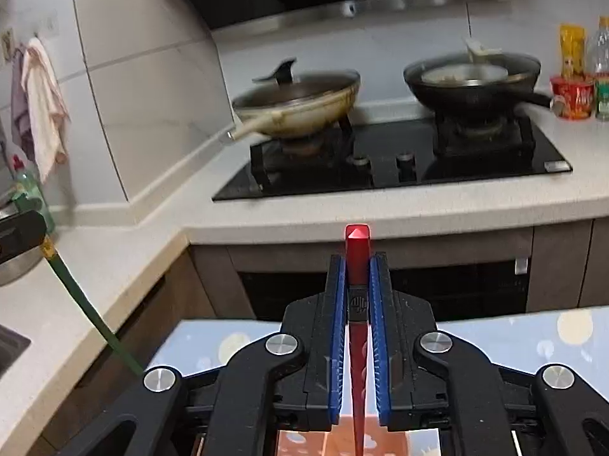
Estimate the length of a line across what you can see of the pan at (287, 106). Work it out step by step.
Physical size ≈ 30.3 cm
Edges: (232, 101), (356, 96)
Size in pixels = √((356 - 232)² + (101 - 96)²) = 124 px
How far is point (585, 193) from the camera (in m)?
0.611
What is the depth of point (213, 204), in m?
0.816
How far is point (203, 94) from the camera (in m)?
1.099
